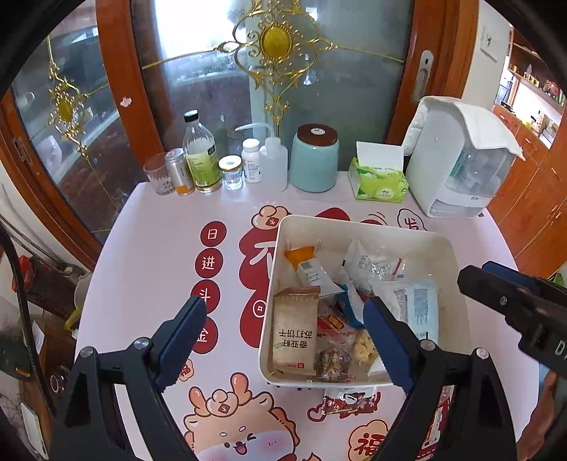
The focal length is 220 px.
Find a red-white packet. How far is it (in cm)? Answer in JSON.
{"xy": [348, 403], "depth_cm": 23.4}
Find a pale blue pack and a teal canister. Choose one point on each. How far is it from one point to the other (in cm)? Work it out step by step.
Pale blue pack: pixel (420, 305), depth ≈ 26.0 cm
Teal canister: pixel (314, 159), depth ≈ 41.7 cm
Offset across the image ≈ 29.1 cm
Depth offset = 41.7 - 26.0 = 15.7 cm
Distance = sqrt(offset across the image^2 + depth offset^2) = sqrt(29.1^2 + 15.7^2) = 33.1 cm
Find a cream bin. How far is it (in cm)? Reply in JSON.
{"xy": [354, 226], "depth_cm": 33.2}
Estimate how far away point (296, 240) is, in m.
0.376
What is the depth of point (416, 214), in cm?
45.9
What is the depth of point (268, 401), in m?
0.252
